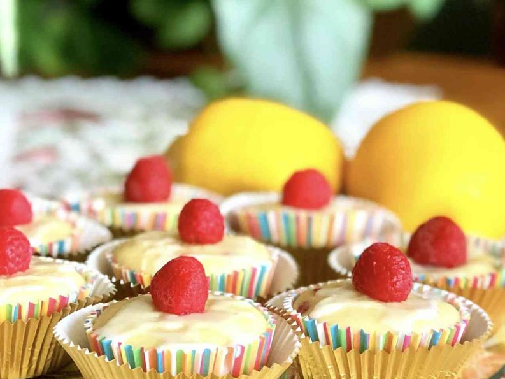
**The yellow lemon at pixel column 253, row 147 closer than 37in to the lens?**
Yep.

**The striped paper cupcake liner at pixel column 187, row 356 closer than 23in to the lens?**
Yep.

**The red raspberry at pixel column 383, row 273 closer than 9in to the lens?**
Nope.

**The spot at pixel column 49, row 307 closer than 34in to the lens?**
Yep.

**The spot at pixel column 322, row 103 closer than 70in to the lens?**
Yep.

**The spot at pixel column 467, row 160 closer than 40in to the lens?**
Yep.

